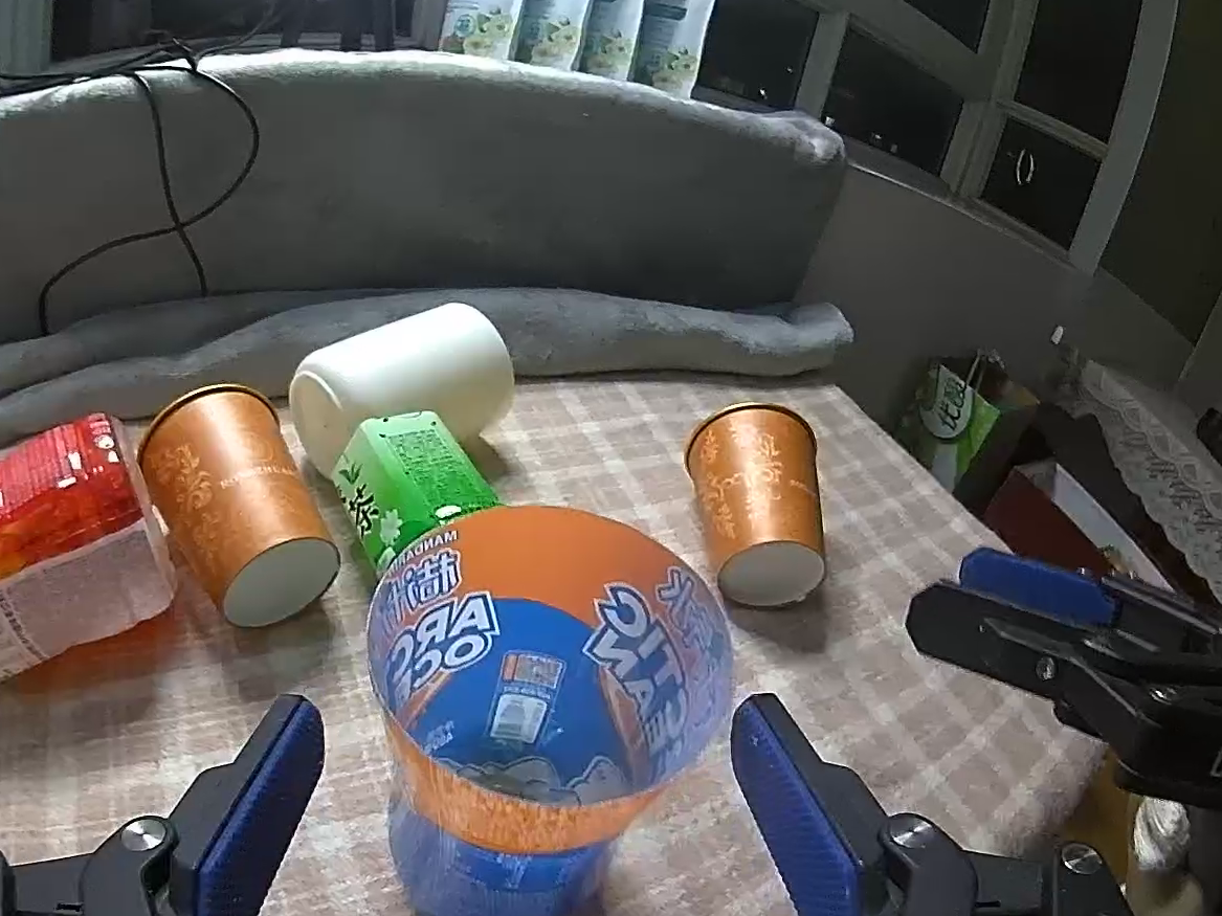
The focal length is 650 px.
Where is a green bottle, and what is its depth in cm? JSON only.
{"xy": [410, 491], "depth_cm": 23.7}
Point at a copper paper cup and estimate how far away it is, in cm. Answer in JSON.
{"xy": [238, 507], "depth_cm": 21.9}
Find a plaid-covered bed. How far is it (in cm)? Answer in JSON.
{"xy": [18, 779], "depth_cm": 17.0}
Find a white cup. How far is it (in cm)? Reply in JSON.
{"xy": [405, 386], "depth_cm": 28.3}
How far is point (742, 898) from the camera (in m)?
0.192
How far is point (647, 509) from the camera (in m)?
0.342
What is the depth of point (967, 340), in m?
0.671
